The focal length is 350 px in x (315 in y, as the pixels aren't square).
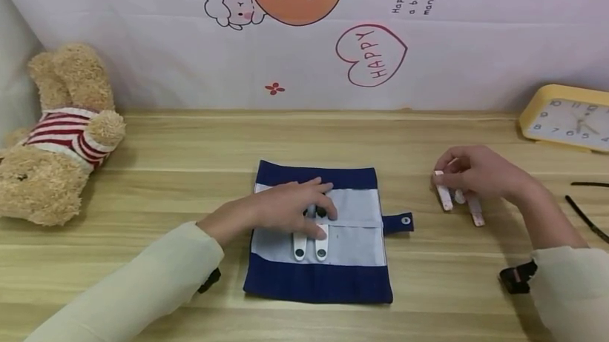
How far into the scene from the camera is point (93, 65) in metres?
0.51

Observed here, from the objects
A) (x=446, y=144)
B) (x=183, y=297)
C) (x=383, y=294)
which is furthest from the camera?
(x=446, y=144)

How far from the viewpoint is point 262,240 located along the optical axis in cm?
48.4

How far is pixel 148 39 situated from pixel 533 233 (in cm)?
59.4

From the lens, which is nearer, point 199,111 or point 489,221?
point 489,221

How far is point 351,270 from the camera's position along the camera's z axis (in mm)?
469

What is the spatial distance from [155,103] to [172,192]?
0.694ft

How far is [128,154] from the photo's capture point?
1.915ft

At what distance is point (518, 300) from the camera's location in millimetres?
472

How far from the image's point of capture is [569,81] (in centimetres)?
58.3

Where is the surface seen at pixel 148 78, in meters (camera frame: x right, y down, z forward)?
(-0.272, -0.179, 0.588)

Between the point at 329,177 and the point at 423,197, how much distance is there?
0.14 meters

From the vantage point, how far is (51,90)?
532 mm

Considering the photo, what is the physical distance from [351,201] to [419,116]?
0.869 ft

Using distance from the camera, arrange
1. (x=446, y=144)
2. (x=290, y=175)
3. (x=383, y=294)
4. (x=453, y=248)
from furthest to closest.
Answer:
(x=446, y=144), (x=290, y=175), (x=453, y=248), (x=383, y=294)

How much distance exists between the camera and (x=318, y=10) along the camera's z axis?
475mm

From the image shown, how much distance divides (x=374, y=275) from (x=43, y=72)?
0.60m

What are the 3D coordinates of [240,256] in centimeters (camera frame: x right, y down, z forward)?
(-8.6, 12.5, 47.9)

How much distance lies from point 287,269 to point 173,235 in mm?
165

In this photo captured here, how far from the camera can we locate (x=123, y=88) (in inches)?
23.89

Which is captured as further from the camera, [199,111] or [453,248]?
[199,111]

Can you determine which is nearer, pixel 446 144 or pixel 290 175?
pixel 290 175

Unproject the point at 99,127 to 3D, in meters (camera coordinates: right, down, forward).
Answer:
(-0.283, -0.067, 0.469)
